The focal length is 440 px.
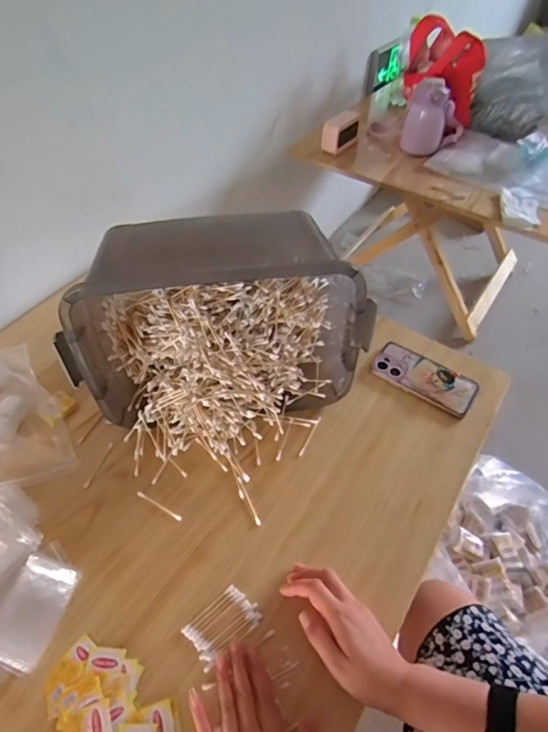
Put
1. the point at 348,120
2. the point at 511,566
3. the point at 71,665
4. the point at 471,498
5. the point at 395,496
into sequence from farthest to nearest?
1. the point at 348,120
2. the point at 471,498
3. the point at 511,566
4. the point at 395,496
5. the point at 71,665

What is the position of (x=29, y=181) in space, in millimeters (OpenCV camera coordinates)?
(-454, -344, 822)

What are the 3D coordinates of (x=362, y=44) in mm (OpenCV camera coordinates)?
(358, -1304, 1792)

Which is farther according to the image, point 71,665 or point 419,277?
point 419,277

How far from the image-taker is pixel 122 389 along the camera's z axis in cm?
68.0

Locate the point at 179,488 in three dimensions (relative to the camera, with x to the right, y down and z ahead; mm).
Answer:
(-129, 167, 602)

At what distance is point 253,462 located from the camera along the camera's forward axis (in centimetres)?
62.7

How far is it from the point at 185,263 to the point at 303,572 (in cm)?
42.9

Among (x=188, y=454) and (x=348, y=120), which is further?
(x=348, y=120)

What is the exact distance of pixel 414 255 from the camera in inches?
65.27

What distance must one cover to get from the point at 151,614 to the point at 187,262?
17.64 inches

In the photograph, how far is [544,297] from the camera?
1825mm

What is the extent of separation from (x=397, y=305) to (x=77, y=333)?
138.1 cm

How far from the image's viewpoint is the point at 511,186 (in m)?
1.167

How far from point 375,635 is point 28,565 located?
404 mm

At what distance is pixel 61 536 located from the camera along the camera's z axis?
557mm

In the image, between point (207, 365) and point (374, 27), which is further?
point (374, 27)

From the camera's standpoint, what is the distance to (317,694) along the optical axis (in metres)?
0.458

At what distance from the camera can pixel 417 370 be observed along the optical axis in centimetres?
72.2

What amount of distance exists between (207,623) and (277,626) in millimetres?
80

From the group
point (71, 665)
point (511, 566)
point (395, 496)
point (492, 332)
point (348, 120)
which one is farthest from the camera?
point (492, 332)

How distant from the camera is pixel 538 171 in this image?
118.2 cm

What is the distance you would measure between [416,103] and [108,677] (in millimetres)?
1381
